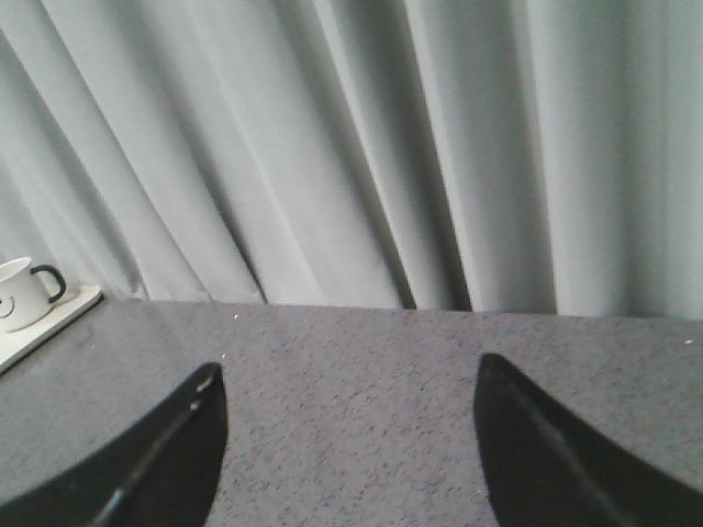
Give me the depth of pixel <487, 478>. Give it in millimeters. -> 108 mm.
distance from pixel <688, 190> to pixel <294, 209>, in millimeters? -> 357 mm.
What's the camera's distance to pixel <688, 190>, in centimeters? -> 42.1 cm.
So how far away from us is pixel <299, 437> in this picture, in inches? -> 18.2 in.
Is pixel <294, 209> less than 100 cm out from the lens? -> Yes.
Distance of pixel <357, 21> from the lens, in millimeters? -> 451 mm.
